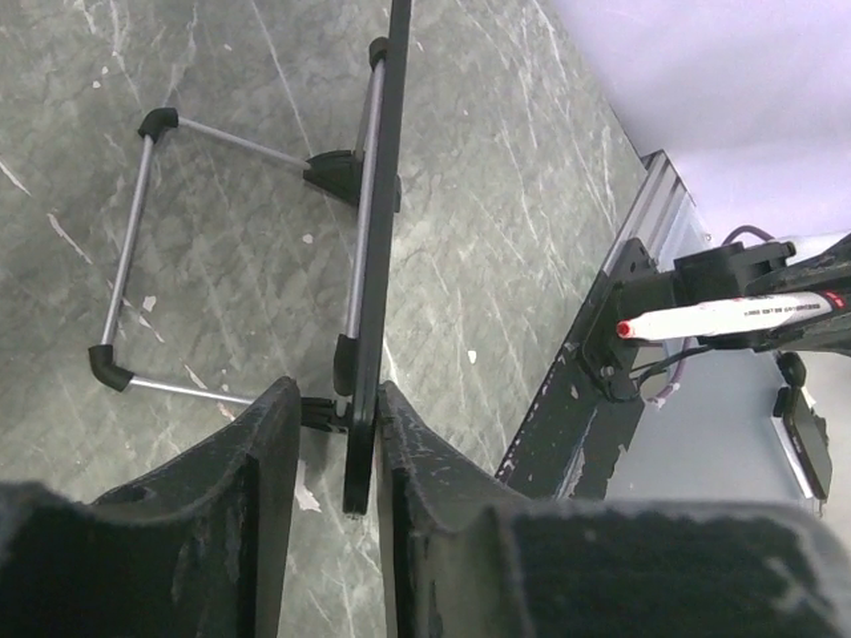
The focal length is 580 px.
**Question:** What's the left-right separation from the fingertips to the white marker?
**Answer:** 12 centimetres to the right

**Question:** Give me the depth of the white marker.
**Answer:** 16 centimetres

